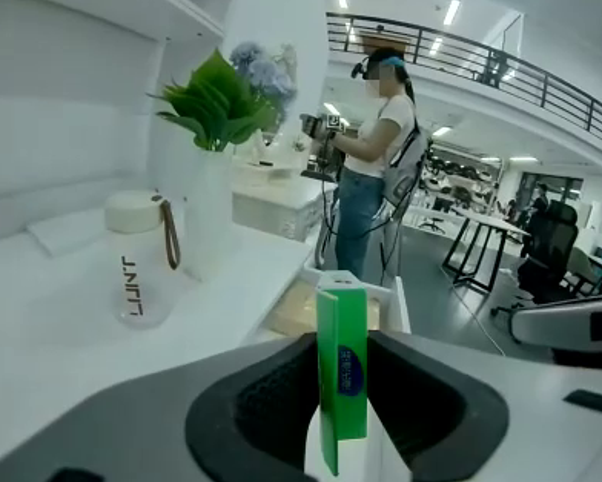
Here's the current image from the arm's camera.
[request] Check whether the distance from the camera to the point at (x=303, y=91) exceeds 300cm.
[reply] No.
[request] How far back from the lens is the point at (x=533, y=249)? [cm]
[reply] I'd say 139.9cm.
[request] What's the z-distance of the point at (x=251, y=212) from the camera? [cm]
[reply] Depth: 107.8cm.
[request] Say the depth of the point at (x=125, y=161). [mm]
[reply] The point at (x=125, y=161) sits about 612mm away.
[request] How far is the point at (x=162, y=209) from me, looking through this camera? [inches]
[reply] Close to 9.5in.
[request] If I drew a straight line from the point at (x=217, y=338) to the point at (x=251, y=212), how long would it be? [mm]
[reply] Around 845mm, point to point.
